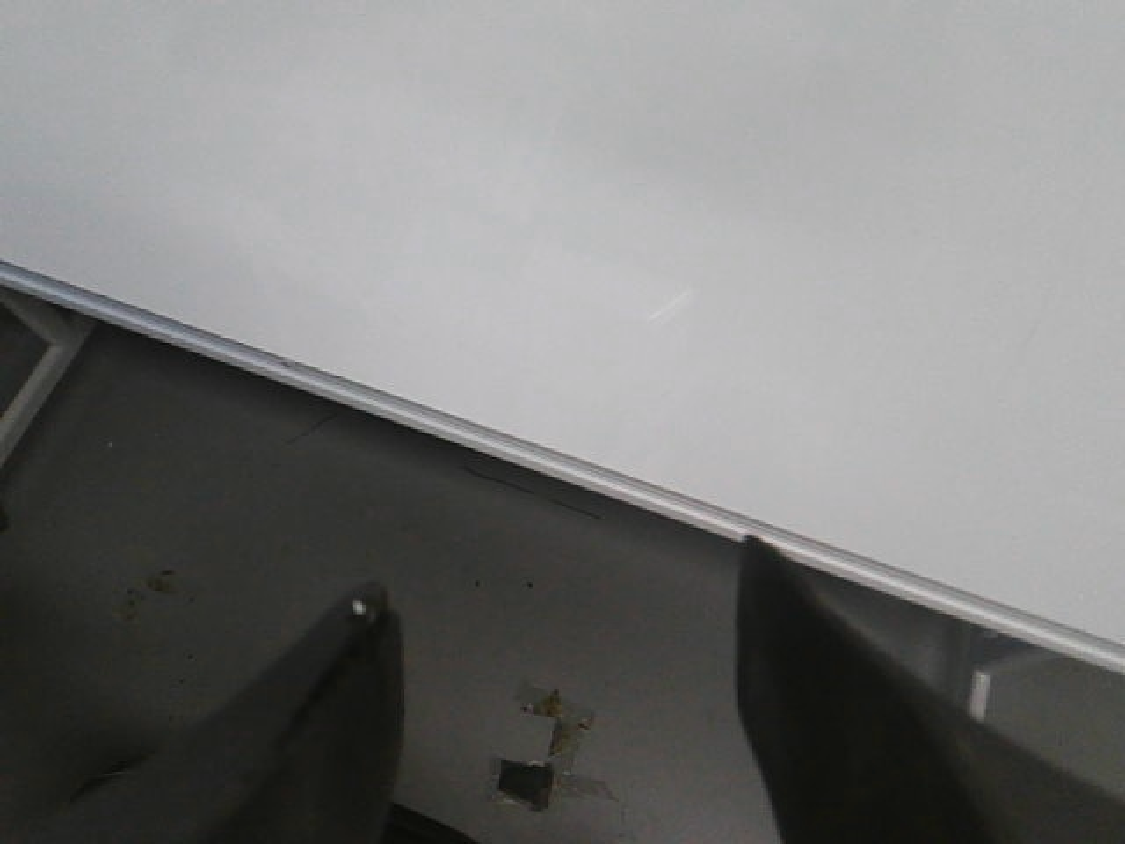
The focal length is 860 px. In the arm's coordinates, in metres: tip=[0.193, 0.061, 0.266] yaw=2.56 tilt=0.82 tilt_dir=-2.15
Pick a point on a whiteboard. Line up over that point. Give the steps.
Whiteboard: pixel (763, 262)
Going straight down, the gripper lands at: (581, 810)
Gap right in the picture ≈ 0.084 m
Gap up in the picture ≈ 0.195 m
Picture right, in the arm's axes = (cos(yaw), sin(yaw)) = (cos(2.56), sin(2.56)) = (-0.836, 0.549)
Picture up, in the arm's axes = (-sin(yaw), cos(yaw)) = (-0.549, -0.836)
Move = gap right × picture right + gap up × picture up = 0.084 × (-0.836, 0.549) + 0.195 × (-0.549, -0.836) = (-0.177, -0.117) m
Goal = tip + move = (0.193, 0.061) + (-0.177, -0.117) = (0.016, -0.056) m
Distance to move = √((-0.177)² + (-0.117)²) = 0.212 m
Lined up before the move (within 0.02 m)? 0.212 ≥ 0.02, so no
